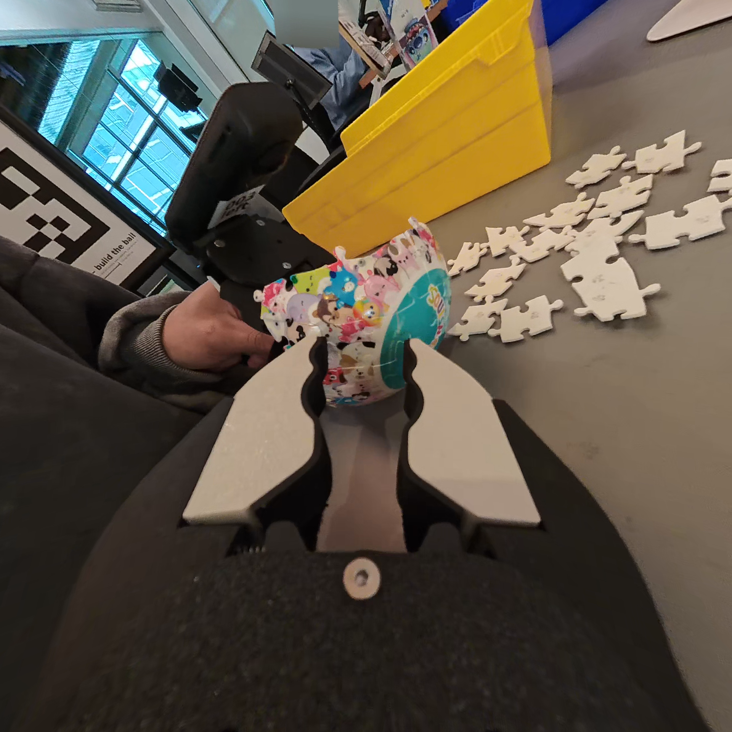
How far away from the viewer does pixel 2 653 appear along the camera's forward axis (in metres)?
0.163

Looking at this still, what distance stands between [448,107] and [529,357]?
0.722 feet

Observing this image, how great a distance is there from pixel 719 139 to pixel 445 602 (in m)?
0.286

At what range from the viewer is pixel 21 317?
255mm

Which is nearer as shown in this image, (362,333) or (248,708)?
(248,708)

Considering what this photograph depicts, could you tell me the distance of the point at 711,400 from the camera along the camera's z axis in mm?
114

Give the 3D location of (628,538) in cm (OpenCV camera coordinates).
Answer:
(9.1, 6.0, 10.6)

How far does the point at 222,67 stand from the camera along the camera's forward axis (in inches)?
147.68

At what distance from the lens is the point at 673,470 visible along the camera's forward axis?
109 mm

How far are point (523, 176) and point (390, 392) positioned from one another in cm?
25.9

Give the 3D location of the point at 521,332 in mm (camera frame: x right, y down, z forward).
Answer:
(92, -20, 182)

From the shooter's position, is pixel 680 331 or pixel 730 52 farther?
pixel 730 52

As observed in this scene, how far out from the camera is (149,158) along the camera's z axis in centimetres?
410.6

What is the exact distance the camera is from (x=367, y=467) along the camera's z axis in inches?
7.67

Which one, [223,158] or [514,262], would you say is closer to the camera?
[223,158]

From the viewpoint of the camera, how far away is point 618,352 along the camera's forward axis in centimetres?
14.4

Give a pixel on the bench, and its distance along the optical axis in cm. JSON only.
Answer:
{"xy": [594, 396], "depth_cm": 13.9}
